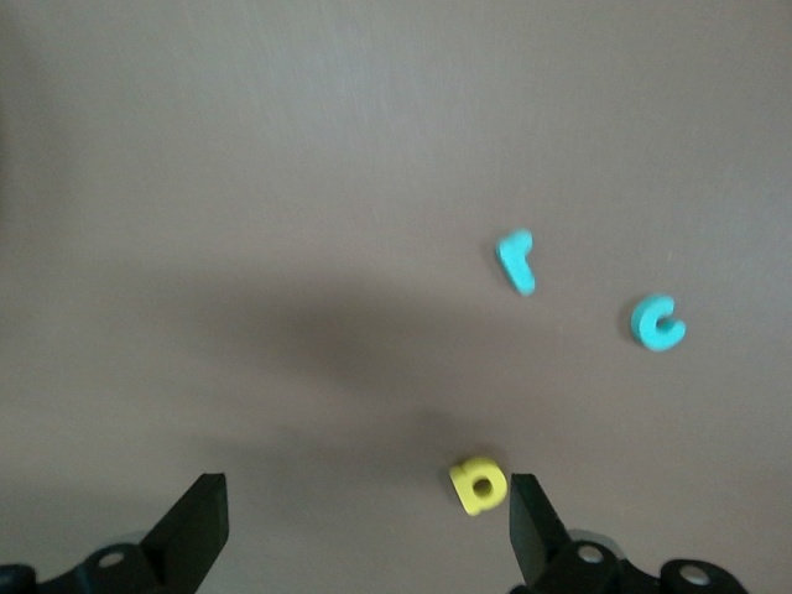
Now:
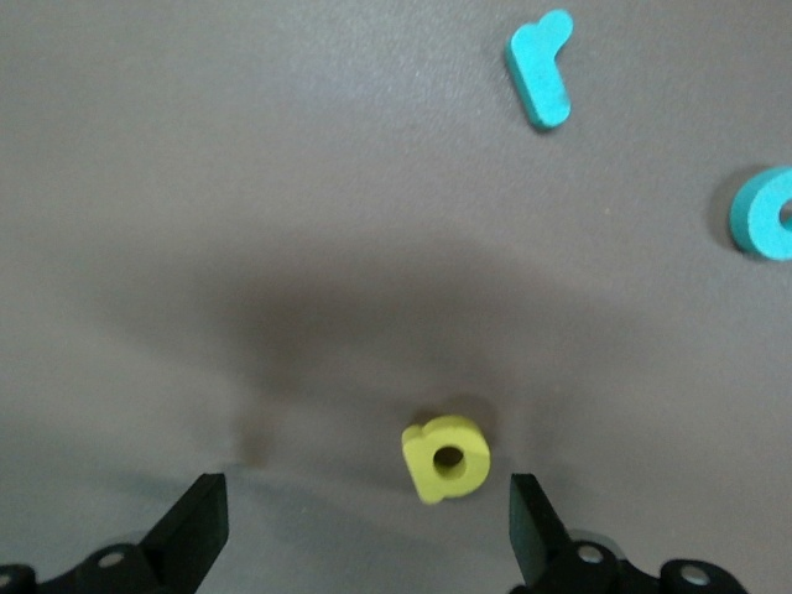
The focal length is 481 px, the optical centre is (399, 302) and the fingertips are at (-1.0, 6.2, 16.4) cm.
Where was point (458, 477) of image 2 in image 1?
[488, 497]
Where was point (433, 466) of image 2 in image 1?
[472, 490]
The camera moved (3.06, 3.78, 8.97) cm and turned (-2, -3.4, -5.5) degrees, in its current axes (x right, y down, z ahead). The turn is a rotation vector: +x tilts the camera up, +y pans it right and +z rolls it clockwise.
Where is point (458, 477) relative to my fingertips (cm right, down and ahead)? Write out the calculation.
Same point in image 1: (488, 497)
Lens distortion: small
With the camera's turn undone = (488, 497) rotated by (2, 3.4, 5.5) degrees = (498, 489)
Parallax in x = 498 - 458 = 40 px
Pixels from centre = 498 - 399 = 99 px
Depth = (focal length * move right - pixels from centre * move ahead) / parallax = (481 * 3.06 - 99 * 8.97) / 40 = (1471.86 - 888.03) / 40 = 583.83 / 40 = 14.6 cm
Right of the camera = (x - centre x) * depth / focal length = (458 - 399) * 14.6 / 481 = 1.8 cm
Down from the camera = (y - centre y) * depth / focal length = (477 - 302) * 14.6 / 481 = 5.3 cm
Offset = (right, down, depth) - fingertips = (1.8, 5.3, 14.6) - (-1.0, 6.2, 16.4) = (2.8, -0.9, -1.8) cm
If I closed now, would that point be between the fingertips? maybe
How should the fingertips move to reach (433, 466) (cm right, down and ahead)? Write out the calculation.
Same point in image 1: (472, 490)
Lens distortion: small
With the camera's turn undone = (472, 490) rotated by (2, 3.4, 5.5) degrees = (483, 480)
Parallax in x = 483 - 433 = 50 px
Pixels from centre = 483 - 399 = 84 px
Depth = (focal length * move right - pixels from centre * move ahead) / parallax = (481 * 3.06 - 84 * 8.97) / 50 = (1471.86 - 753.48) / 50 = 718.38 / 50 = 14.4 cm
Right of the camera = (x - centre x) * depth / focal length = (433 - 399) * 14.4 / 481 = 1.0 cm
Down from the camera = (y - centre y) * depth / focal length = (466 - 302) * 14.4 / 481 = 4.9 cm
Offset = (right, down, depth) - fingertips = (1.0, 4.9, 14.4) - (-1.0, 6.2, 16.4) = (2.0, -1.3, -2.0) cm
If I closed now, would that point be between the fingertips? maybe
